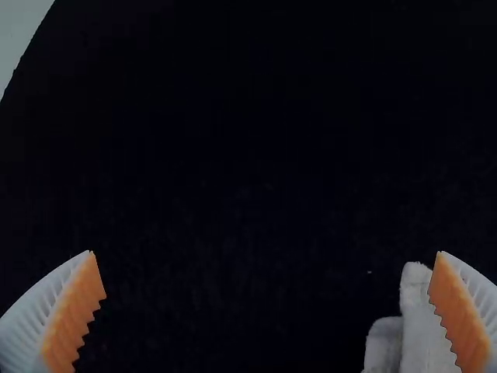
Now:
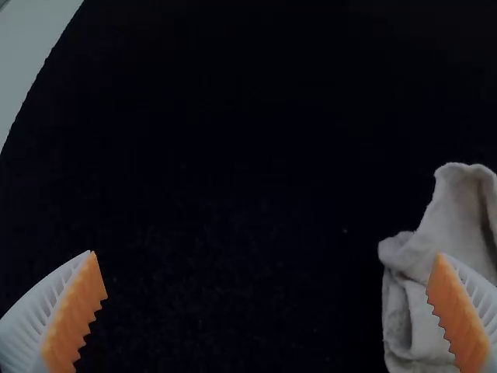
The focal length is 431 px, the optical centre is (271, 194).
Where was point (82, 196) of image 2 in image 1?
[58, 244]
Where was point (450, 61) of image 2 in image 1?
[468, 49]
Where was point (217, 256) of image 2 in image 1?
[221, 314]
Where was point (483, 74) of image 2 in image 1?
out of view
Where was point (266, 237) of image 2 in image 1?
[278, 286]
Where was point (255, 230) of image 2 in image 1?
[263, 279]
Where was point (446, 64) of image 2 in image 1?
[465, 53]
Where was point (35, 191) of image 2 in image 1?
[6, 238]
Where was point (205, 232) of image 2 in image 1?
[204, 285]
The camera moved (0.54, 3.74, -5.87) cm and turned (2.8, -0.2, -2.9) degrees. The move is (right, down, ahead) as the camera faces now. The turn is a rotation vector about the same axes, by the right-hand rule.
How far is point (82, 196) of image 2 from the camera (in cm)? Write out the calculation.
Match in image 1: (58, 244)
Lens distortion: too large to triangulate
Estimated depth ≈ 31.8 cm
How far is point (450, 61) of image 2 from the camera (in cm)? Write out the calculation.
Match in image 1: (468, 49)
Lens distortion: too large to triangulate
Estimated depth ≈ 47.8 cm
